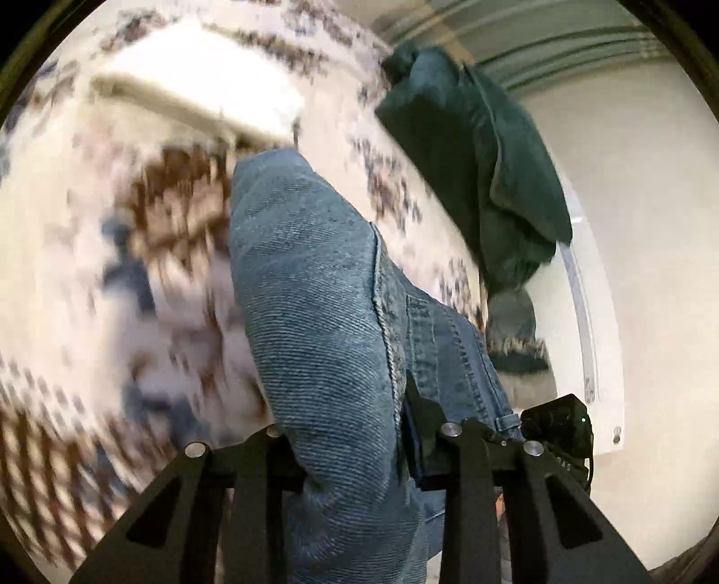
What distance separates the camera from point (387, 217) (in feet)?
1.670

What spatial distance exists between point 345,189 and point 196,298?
308 mm

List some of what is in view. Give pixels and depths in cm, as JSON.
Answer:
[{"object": "blue denim pants", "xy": [314, 315], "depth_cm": 8.1}, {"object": "dark green garment", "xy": [485, 170], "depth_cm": 62.6}]

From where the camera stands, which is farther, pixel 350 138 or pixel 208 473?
pixel 350 138

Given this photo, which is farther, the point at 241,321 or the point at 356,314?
the point at 241,321

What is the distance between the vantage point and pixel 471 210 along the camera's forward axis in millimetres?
723

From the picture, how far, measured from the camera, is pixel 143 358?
6.86 inches

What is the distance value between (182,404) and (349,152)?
484 mm

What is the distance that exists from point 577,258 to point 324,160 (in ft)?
3.241

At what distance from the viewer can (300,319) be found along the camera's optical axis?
80 millimetres

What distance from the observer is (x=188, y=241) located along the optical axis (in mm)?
226

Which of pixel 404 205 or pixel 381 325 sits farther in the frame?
pixel 404 205

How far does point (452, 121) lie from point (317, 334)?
0.725m

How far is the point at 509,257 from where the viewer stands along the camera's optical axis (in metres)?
0.736

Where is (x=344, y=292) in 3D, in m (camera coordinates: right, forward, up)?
(-0.006, 0.086, 0.004)

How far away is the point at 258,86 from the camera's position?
286mm

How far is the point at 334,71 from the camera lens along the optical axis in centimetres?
50.0

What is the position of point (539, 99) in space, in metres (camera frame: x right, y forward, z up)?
(1.074, 1.069, 1.241)
